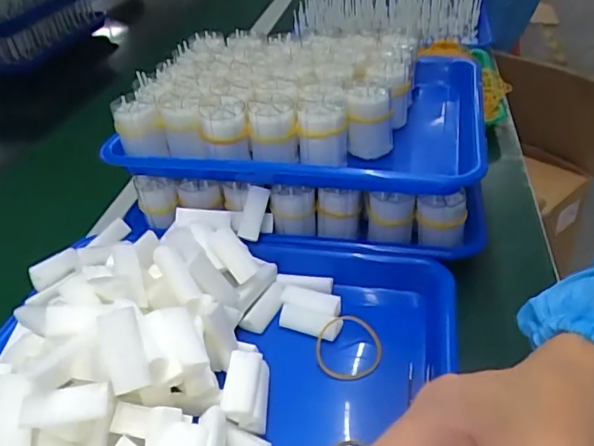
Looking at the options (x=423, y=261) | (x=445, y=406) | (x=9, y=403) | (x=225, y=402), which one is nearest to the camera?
(x=445, y=406)

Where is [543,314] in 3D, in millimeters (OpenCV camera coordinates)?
(131, 49, 293)

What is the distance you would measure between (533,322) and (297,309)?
17.8 cm

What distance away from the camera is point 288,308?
16.73 inches

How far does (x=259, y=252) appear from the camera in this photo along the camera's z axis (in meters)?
0.457

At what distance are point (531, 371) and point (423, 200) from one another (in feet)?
0.695

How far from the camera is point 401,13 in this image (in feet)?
3.050

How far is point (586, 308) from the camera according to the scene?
27.8 centimetres

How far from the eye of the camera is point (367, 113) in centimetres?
45.0

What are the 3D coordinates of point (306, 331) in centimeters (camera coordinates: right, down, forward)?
(0.7, 8.3, 42.1)

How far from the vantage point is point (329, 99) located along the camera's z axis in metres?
0.449

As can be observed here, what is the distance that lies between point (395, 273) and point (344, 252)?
4.5 cm

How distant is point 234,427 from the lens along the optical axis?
1.121ft

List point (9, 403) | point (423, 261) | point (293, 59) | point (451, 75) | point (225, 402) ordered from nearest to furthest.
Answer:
1. point (9, 403)
2. point (225, 402)
3. point (423, 261)
4. point (293, 59)
5. point (451, 75)

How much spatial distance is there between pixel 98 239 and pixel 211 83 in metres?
0.172

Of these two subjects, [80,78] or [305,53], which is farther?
[80,78]

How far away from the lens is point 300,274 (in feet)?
1.490

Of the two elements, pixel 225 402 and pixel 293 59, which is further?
pixel 293 59

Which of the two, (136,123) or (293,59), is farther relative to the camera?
(293,59)

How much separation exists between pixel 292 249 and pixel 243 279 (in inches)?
2.39

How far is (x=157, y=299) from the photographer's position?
37.5 centimetres

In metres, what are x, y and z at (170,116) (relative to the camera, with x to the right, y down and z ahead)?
(-0.105, -0.088, 0.456)

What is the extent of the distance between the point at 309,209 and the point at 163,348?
0.200 metres
